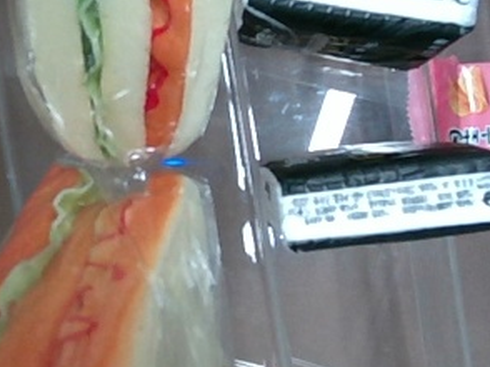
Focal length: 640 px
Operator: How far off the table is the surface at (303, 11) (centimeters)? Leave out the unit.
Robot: 14.0
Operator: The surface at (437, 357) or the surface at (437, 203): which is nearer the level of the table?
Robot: surface at (437, 357)
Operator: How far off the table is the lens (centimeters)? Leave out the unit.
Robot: 34.8
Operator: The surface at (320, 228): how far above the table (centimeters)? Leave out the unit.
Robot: 14.2
